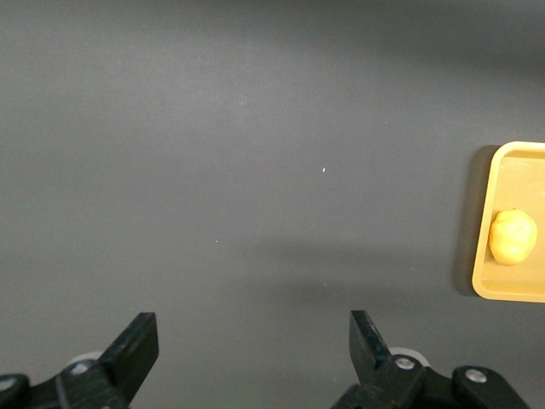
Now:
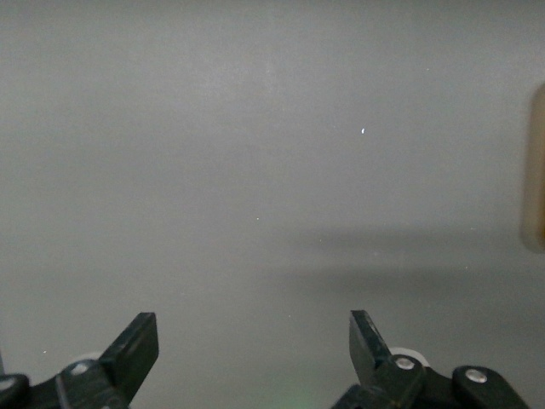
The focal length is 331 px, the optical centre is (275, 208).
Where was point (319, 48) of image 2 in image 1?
[291, 89]
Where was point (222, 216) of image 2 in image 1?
[182, 235]
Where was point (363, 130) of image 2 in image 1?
[323, 169]
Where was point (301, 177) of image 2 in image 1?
[262, 206]
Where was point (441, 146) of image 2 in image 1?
[392, 191]
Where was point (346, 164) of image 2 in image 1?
[305, 199]
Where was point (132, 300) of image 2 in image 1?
[79, 311]
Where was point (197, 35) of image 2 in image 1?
[176, 59]
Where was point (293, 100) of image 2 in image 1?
[262, 134]
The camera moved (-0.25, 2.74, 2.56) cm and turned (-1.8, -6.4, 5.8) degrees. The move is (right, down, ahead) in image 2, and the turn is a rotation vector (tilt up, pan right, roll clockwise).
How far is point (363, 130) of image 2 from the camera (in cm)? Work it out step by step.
Match in image 1: (323, 169)
Lens distortion: small
Corrected for the turn = (323, 169) rotated by (1.8, 6.4, -5.8) degrees = (357, 151)
Disparity in y = 151 - 130 = 21 px
Pixels from centre = 151 - 208 = -57 px
Depth = (focal length * move down - pixels from centre * move ahead) / disparity = (331 * 2.74 - (-57) * 2.56) / 21 = (906.94 - (-145.92)) / 21 = 1052.86 / 21 = 50.1 cm
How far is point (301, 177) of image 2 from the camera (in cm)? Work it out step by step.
Match in image 1: (262, 206)
Lens distortion: small
Corrected for the turn = (262, 206) rotated by (1.8, 6.4, -5.8) degrees = (298, 195)
Disparity in y = 195 - 177 = 18 px
Pixels from centre = 195 - 208 = -13 px
Depth = (focal length * move down - pixels from centre * move ahead) / disparity = (331 * 2.74 - (-13) * 2.56) / 18 = (906.94 - (-33.28)) / 18 = 940.22 / 18 = 52.2 cm
